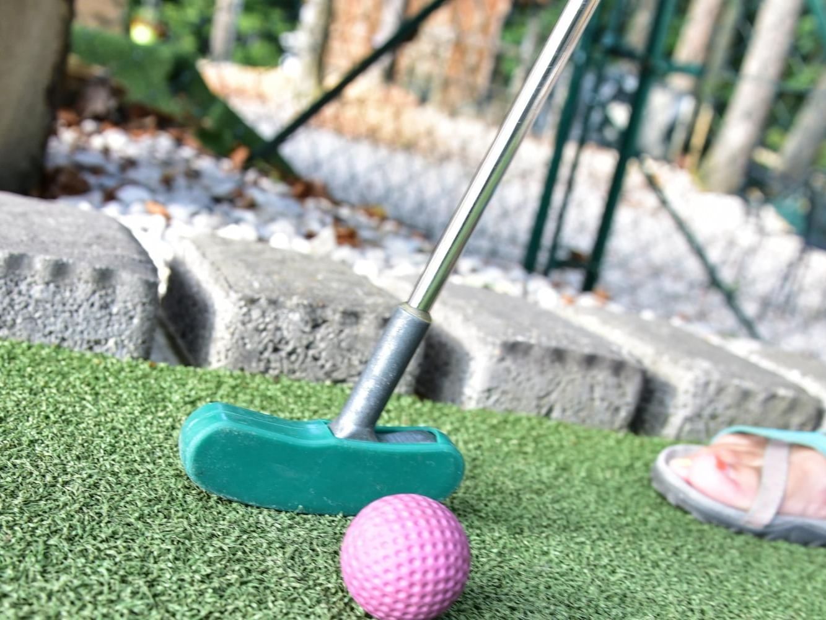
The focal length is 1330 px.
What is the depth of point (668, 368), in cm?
77.7
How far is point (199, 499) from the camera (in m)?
0.546
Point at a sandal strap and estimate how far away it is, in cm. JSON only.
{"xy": [770, 485], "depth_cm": 65.5}
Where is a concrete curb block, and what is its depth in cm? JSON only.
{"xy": [522, 361], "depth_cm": 72.0}
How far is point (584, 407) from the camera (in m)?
0.744
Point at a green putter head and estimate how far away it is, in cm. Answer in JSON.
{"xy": [312, 462], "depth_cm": 54.6}
